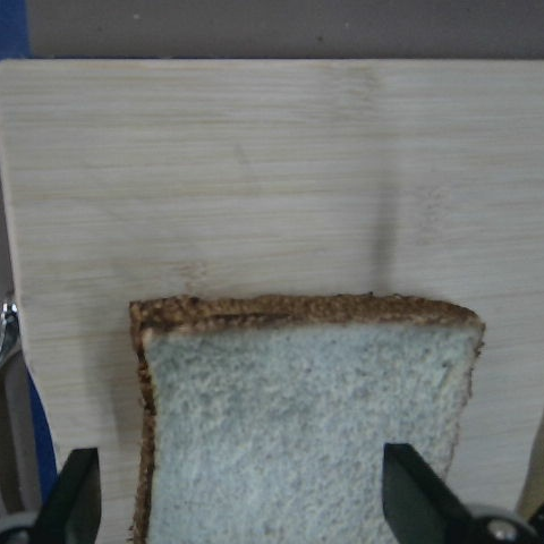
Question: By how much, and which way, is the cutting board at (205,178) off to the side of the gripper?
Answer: Left: 0.010 meters.

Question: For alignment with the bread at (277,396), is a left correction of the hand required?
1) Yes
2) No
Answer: 2)

